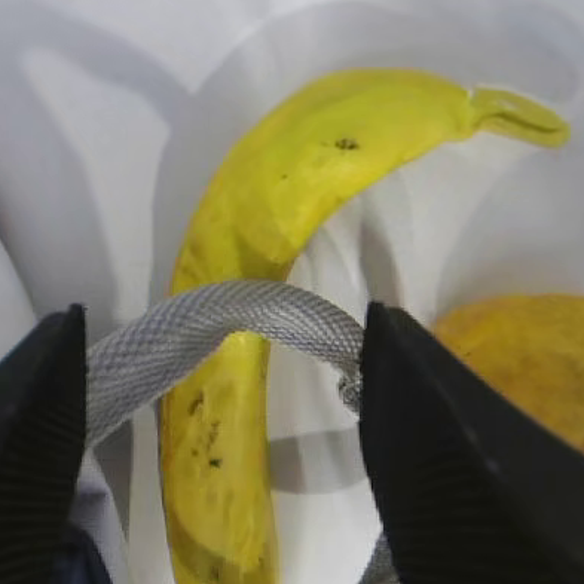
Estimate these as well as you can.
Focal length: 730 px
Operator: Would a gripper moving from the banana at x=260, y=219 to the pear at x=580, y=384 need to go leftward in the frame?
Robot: no
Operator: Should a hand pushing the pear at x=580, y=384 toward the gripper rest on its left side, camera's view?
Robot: no
